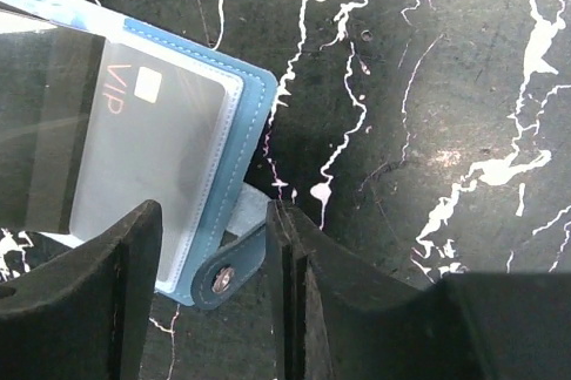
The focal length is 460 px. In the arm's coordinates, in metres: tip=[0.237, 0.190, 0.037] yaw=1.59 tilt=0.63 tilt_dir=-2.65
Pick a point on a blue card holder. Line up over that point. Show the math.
Blue card holder: at (222, 257)
Spot straight below the gripper: (230, 186)
Gap right in the picture ≈ 0.000 m
Gap up in the picture ≈ -0.025 m
Picture right, in the arm's axes = (cos(yaw), sin(yaw)) = (cos(1.59), sin(1.59)) = (-0.019, 1.000)
Picture up, in the arm's axes = (-sin(yaw), cos(yaw)) = (-1.000, -0.019)
Move = gap right × picture right + gap up × picture up = 0.000 × (-0.019, 1.000) + (-0.025) × (-1.000, -0.019) = (0.025, 0.000) m
New position = tip + move = (0.237, 0.190) + (0.025, 0.000) = (0.262, 0.190) m
Distance to move = √(0.025² + 0.000²) = 0.025 m
Already lined up (within 0.02 m)? 0.025 ≥ 0.02, so no
